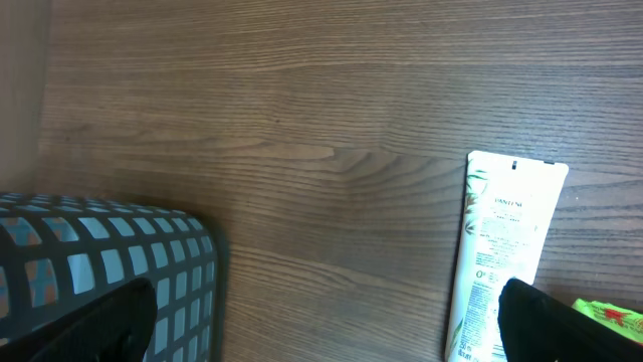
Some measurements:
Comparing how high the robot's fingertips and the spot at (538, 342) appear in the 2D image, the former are higher.
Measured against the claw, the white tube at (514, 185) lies right.
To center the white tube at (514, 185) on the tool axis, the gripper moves 7 in to the right and 2 in down.
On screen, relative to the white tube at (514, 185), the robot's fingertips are lower.
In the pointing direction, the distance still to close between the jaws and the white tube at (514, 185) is 7 in.
